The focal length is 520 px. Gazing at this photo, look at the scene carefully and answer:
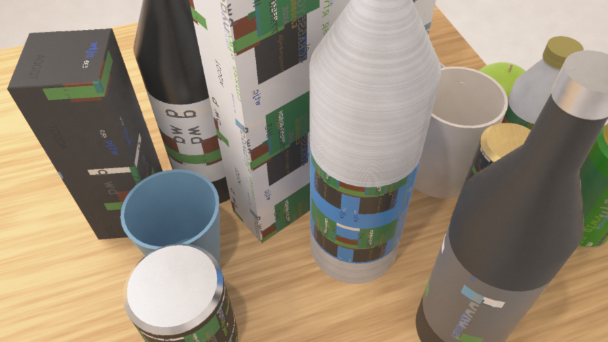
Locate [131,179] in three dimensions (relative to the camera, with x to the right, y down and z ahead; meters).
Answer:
(-0.154, 0.008, 0.469)

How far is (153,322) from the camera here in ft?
1.211

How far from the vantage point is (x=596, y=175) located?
0.459 metres

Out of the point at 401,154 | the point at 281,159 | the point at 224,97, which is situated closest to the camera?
the point at 401,154

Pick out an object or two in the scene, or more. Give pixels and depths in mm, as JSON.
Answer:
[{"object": "mug", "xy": [453, 141], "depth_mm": 498}, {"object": "cup", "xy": [173, 212], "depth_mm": 506}, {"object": "box", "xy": [86, 119], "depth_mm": 408}, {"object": "bottle", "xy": [518, 216], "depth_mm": 299}]

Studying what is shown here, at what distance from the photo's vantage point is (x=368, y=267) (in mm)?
483

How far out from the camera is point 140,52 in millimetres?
425

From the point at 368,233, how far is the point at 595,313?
23.6 cm

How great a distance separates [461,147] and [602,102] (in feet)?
0.869

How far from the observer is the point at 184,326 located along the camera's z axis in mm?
369

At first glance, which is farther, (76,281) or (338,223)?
(76,281)

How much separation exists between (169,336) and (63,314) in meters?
0.178

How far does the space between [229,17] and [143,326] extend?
0.220 meters

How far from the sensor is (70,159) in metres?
0.442

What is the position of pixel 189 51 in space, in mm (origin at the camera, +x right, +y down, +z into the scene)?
(-91, -95, 416)

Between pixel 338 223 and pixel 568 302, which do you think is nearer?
pixel 338 223

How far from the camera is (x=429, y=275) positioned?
0.511 m

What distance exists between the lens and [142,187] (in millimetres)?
465
